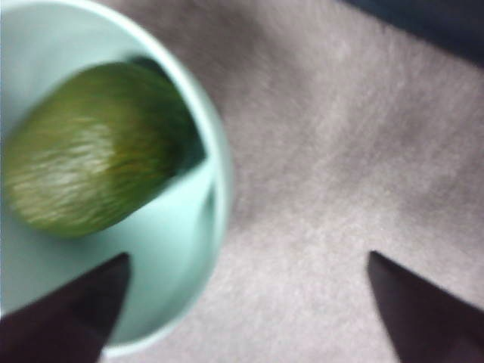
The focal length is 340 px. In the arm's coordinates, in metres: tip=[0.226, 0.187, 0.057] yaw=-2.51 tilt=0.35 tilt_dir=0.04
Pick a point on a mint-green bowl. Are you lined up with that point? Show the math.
Mint-green bowl: pixel (53, 38)
Going straight down, the gripper lands at: (272, 232)
Error right in the picture ≈ -0.070 m
Error up in the picture ≈ 0.077 m
Picture right, in the arm's axes = (cos(yaw), sin(yaw)) = (cos(-2.51), sin(-2.51)) = (-0.807, -0.590)
Picture up, in the arm's axes = (-sin(yaw), cos(yaw)) = (0.590, -0.807)
Move = error right · picture right + error up · picture up = -0.070 · (-0.807, -0.590) + 0.077 · (0.590, -0.807) = (0.102, -0.021) m
New position = tip + move = (0.226, 0.187) + (0.102, -0.021) = (0.328, 0.166) m
Distance to move = √(0.102² + (-0.021)²) = 0.104 m
Lined up (within 0.02 m)? 0.104 ≥ 0.02, so no
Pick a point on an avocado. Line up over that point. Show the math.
Avocado: pixel (94, 151)
Going straight down, the gripper lands at: (272, 232)
Error right in the picture ≈ -0.048 m
Error up in the picture ≈ 0.040 m
Picture right, in the arm's axes = (cos(yaw), sin(yaw)) = (cos(-2.51), sin(-2.51)) = (-0.807, -0.590)
Picture up, in the arm's axes = (-sin(yaw), cos(yaw)) = (0.590, -0.807)
Move = error right · picture right + error up · picture up = -0.048 · (-0.807, -0.590) + 0.040 · (0.590, -0.807) = (0.062, -0.004) m
New position = tip + move = (0.226, 0.187) + (0.062, -0.004) = (0.288, 0.183) m
Distance to move = √(0.062² + (-0.004)²) = 0.062 m
Lined up to begin with (within 0.02 m)? 0.062 ≥ 0.02, so no
